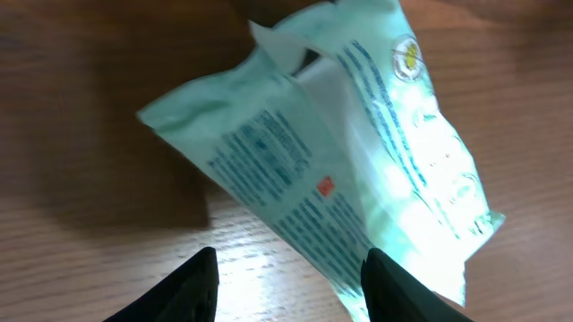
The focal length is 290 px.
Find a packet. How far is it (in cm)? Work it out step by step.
Pixel: (320, 137)
Endpoints: (277, 233), (427, 73)
Apparent size = sqrt((427 - 277)^2 + (233 - 73)^2) = 219 px
Real size: about 6.5 cm
Distance = focal length * real size / apparent size = 290 * 6.5 / 219 = 8.6 cm
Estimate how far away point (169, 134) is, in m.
0.085
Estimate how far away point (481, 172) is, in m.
0.136
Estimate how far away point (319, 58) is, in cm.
7.7
